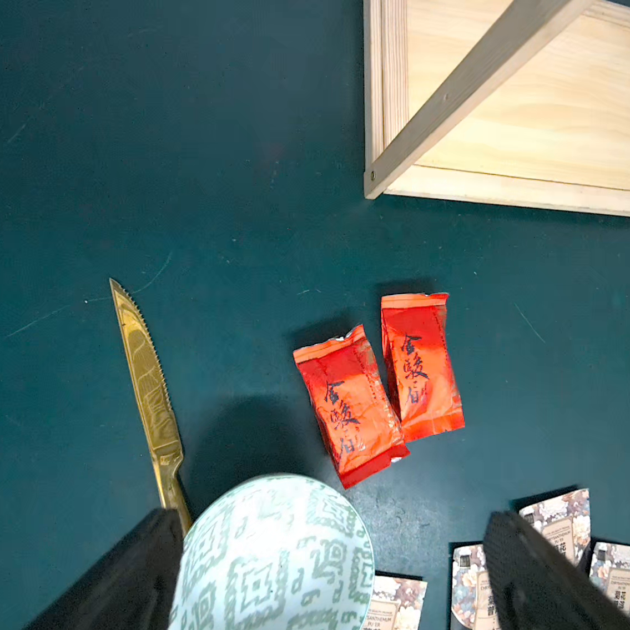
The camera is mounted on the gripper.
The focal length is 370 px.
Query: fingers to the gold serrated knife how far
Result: 19.5 centimetres
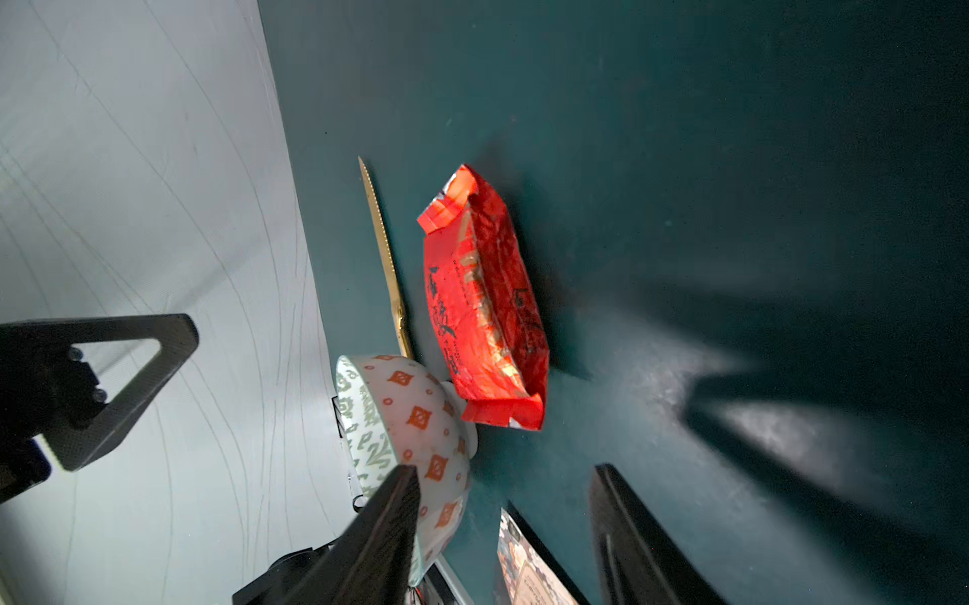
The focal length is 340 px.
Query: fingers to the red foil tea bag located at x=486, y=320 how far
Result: 5.1 centimetres
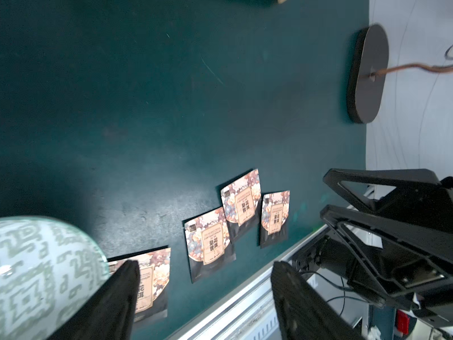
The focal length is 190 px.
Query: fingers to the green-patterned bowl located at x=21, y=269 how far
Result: 17.5 centimetres
